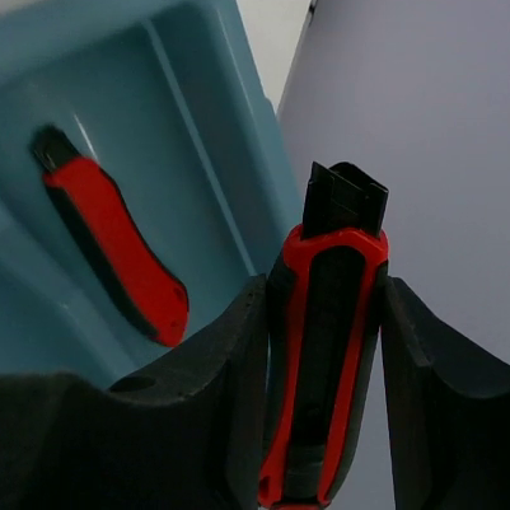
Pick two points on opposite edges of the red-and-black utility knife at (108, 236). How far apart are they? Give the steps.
True size ≈ 2.9 cm
Edges: (83, 254), (133, 221)
Size in the image = √((133 - 83)² + (254 - 221)²) = 60 px
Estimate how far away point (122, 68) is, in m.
0.253
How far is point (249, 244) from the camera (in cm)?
32.6
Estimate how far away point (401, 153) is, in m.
0.419
